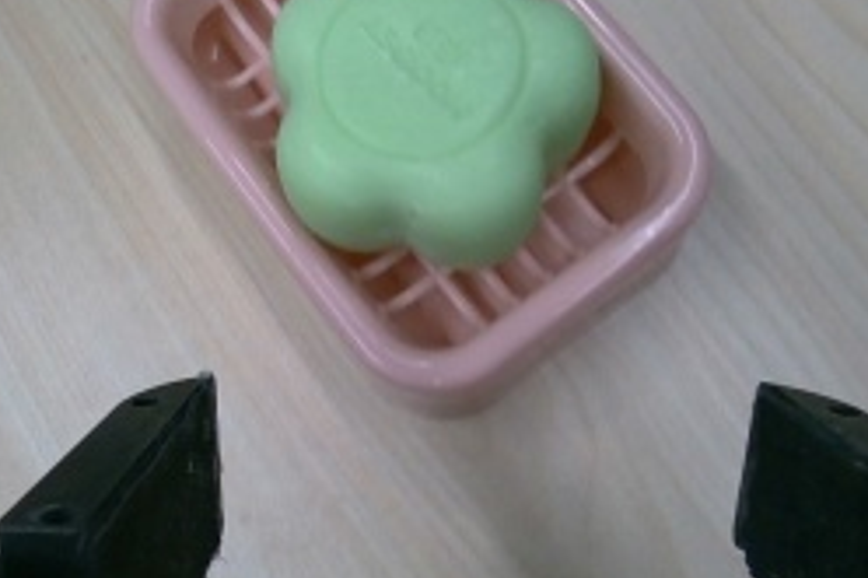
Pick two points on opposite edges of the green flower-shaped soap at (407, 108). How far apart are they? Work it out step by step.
True span: about 5.9 cm
Opposite edges: (285, 108), (596, 108)
Span in pixels = 596 - 285 = 311 px
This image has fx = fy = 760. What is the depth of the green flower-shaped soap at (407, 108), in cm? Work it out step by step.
Distance = focal length * true span / span in pixels = 760 * 5.9 / 311 = 14.4 cm
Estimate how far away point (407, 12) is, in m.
0.140
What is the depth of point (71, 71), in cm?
20.5
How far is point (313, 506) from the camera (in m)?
0.179
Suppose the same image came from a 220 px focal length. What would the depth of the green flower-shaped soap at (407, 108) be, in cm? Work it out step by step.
Distance = focal length * true span / span in pixels = 220 * 5.9 / 311 = 4.2 cm
